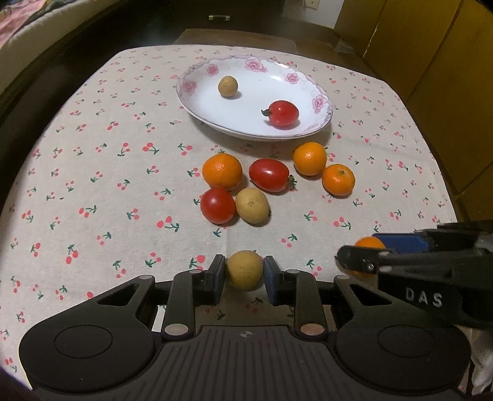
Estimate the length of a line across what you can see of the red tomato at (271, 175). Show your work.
True size ≈ 3.5 cm
Opposite edges: (249, 170), (287, 179)
Size in pixels = √((287 − 249)² + (179 − 170)²) = 39 px
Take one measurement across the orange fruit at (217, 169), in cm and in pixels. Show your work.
True size ≈ 3.4 cm
Opposite edges: (202, 166), (242, 175)
Size in pixels = √((242 − 202)² + (175 − 166)²) = 41 px
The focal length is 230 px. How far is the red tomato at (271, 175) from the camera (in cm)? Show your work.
Distance from the camera = focal length × true size / size in pixels = 230 × 3.5 / 39 = 20.6 cm
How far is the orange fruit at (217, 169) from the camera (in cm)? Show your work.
Distance from the camera = focal length × true size / size in pixels = 230 × 3.4 / 41 = 19.1 cm
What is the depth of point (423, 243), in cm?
13.5
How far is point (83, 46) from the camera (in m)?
0.30
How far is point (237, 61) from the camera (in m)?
0.29
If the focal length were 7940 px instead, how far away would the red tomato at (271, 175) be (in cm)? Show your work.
Distance from the camera = focal length × true size / size in pixels = 7940 × 3.5 / 39 = 712.6 cm
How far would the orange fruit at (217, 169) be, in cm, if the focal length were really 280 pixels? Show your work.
Distance from the camera = focal length × true size / size in pixels = 280 × 3.4 / 41 = 23.2 cm
